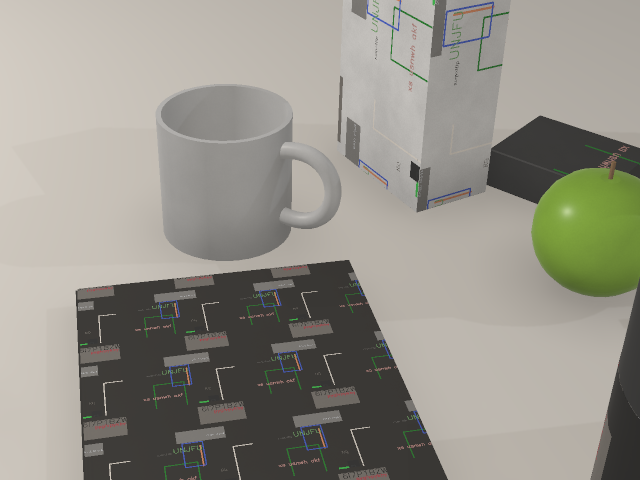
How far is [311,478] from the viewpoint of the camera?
0.431 meters

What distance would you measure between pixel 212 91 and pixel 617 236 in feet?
0.836

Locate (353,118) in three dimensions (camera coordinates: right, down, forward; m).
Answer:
(0.023, -0.082, 0.680)

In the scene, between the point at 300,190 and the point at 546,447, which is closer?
the point at 546,447

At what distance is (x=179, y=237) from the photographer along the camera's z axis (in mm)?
594

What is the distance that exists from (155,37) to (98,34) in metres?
0.051

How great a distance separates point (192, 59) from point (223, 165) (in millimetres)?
313

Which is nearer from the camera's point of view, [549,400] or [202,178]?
[549,400]

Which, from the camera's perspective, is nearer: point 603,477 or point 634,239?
point 603,477

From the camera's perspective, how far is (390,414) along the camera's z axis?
18.35 inches

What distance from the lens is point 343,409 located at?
468 mm

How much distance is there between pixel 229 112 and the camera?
0.623 m

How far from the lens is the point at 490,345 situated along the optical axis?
531 mm

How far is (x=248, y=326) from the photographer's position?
20.44 inches

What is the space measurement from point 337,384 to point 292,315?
5.9cm

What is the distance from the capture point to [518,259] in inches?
23.67

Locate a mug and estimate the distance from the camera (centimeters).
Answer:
(234, 177), 56.2 centimeters

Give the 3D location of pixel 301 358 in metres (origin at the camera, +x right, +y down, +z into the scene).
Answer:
(-0.009, 0.059, 0.499)
